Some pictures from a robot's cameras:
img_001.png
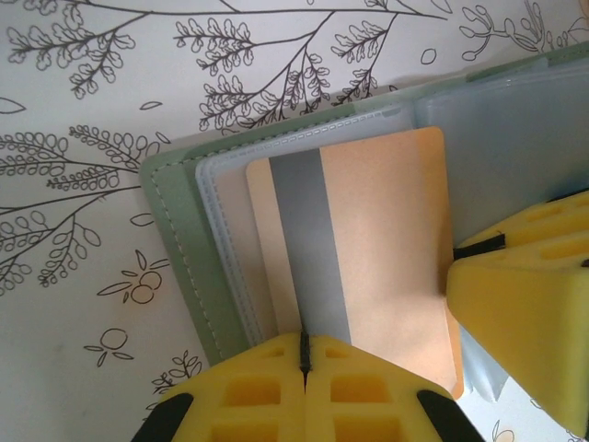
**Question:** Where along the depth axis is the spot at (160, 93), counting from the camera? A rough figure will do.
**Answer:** 9 centimeters.

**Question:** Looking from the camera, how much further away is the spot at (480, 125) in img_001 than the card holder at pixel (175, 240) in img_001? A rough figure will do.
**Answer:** 2 centimeters.

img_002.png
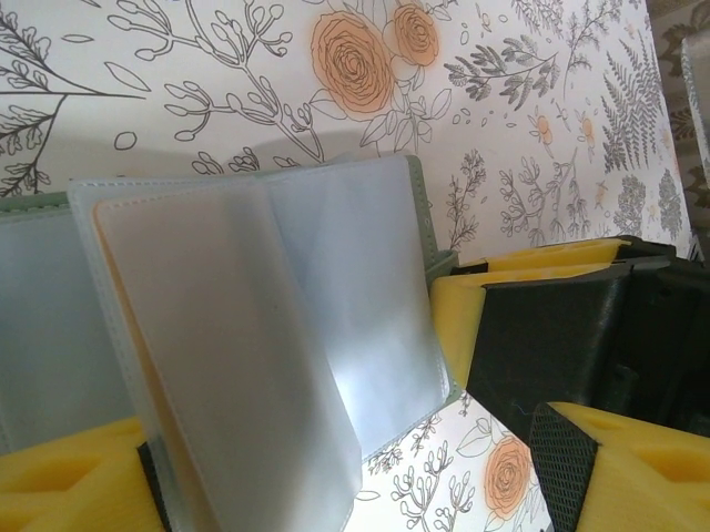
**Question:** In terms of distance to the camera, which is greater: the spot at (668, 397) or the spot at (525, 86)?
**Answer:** The spot at (525, 86).

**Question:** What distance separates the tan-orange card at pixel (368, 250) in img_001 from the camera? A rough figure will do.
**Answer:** 10 centimeters.

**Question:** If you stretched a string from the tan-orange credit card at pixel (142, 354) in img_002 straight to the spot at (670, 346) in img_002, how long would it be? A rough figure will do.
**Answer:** 12 centimeters.

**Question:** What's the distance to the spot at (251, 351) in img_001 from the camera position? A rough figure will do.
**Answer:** 8 centimeters.

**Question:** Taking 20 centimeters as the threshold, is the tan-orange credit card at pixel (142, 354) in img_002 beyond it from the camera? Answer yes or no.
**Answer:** No.

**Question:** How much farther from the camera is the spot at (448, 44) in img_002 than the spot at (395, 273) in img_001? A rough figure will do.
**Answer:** 10 centimeters.

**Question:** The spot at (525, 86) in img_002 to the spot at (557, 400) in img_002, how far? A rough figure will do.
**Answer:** 18 centimeters.

